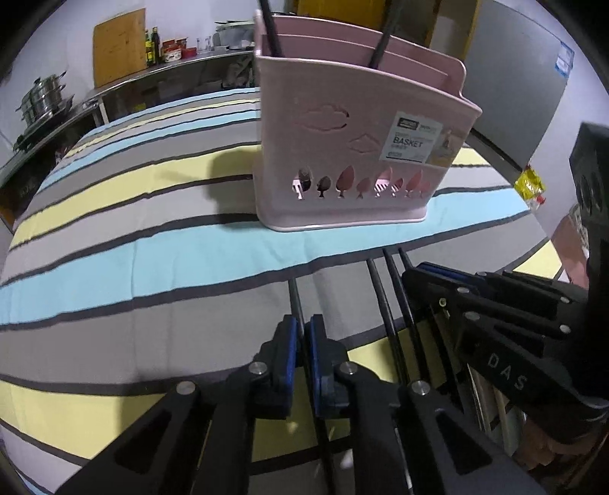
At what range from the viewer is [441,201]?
196 millimetres

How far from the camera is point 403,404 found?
2.43 inches

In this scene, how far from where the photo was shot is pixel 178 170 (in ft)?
0.604

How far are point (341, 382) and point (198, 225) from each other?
134 millimetres

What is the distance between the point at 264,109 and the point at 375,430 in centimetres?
13.4

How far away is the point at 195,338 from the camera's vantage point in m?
0.111

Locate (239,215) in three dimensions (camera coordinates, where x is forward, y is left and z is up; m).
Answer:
(0.160, 0.043, 0.032)

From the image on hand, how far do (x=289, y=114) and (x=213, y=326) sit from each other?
0.114 m

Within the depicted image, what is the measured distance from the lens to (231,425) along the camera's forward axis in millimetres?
52

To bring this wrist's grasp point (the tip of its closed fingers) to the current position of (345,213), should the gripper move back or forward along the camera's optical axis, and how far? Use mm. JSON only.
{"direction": "forward", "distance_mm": 29}

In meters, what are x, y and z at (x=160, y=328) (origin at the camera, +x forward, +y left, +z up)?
(0.111, 0.079, -0.037)

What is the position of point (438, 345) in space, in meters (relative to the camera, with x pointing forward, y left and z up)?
(0.122, -0.086, -0.052)

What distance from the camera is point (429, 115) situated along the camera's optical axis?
9.9cm

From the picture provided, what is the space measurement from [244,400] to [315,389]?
0.080ft

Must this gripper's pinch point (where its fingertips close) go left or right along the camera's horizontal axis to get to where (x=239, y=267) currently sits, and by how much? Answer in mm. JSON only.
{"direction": "left", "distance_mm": 37}

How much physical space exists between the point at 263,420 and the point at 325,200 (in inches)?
5.24

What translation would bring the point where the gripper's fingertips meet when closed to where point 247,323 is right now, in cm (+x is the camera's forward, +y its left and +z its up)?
(-1.1, 2.8, 0.2)

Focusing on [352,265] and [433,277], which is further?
[352,265]

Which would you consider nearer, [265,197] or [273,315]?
[273,315]

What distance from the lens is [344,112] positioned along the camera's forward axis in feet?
0.319

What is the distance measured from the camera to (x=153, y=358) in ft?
0.331

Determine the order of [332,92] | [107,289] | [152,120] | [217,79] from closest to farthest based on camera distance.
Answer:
[332,92] < [107,289] < [152,120] < [217,79]

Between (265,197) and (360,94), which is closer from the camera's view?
(360,94)

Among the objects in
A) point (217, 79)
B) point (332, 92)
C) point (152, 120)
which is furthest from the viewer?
point (217, 79)

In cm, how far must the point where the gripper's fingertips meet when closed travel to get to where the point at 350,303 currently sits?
3.1

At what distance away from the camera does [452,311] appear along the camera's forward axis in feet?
0.315
